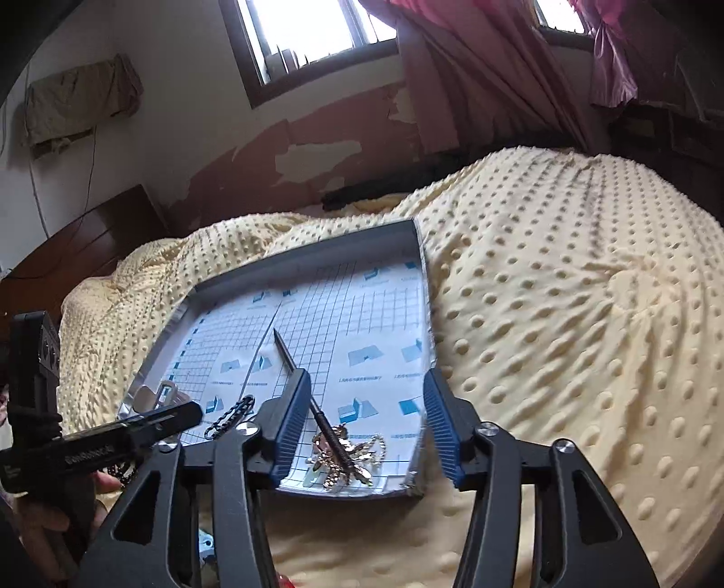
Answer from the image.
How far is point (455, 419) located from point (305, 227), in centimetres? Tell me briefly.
Between point (455, 419) and point (305, 227), the distance is 46.7 cm.
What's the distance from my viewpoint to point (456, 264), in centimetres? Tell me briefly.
From where the picture was taken, point (456, 264) is about 23.8 cm away.
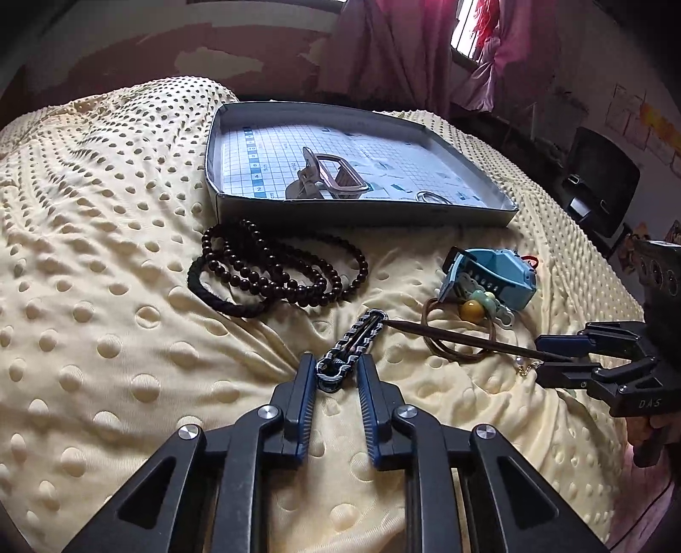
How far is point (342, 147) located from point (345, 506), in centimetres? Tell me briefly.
Between point (342, 147) and point (345, 506), the distance is 34.3 cm.
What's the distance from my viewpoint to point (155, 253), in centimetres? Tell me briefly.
From where the picture was taken, point (155, 253) is about 11.5 cm away.
